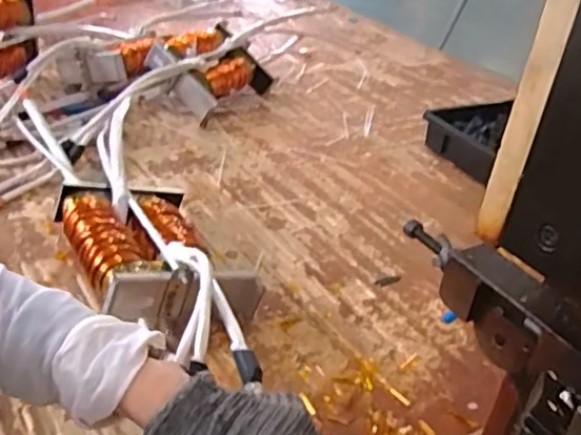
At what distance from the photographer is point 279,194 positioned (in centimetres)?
88.7

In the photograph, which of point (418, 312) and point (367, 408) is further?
point (418, 312)

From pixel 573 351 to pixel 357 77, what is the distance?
1082mm

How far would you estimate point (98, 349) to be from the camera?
0.377 metres

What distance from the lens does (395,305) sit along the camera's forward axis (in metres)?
0.712

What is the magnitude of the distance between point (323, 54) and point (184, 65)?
20.24 inches

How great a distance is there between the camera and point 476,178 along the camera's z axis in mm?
1015

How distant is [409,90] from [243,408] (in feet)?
3.456

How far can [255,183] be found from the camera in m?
0.911

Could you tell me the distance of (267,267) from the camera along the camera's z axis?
0.743 metres

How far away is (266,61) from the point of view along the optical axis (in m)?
1.284

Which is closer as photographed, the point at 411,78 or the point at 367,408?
the point at 367,408

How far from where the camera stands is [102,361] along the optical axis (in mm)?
371

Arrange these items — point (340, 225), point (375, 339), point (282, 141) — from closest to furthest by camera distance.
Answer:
point (375, 339)
point (340, 225)
point (282, 141)

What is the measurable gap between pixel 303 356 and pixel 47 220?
0.362 metres

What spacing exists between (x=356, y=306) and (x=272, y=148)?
37.9cm

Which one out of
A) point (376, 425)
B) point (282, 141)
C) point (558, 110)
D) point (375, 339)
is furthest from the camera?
point (282, 141)

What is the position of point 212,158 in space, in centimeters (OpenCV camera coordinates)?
(-11.9, -9.1, 94.6)

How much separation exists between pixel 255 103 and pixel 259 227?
0.398 metres

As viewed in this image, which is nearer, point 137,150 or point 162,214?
point 162,214

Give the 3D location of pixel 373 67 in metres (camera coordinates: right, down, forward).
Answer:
(0.188, -0.342, 1.406)

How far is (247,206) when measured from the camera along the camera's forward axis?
85.0 cm

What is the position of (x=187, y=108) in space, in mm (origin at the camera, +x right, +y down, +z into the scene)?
(-176, -187, 1063)
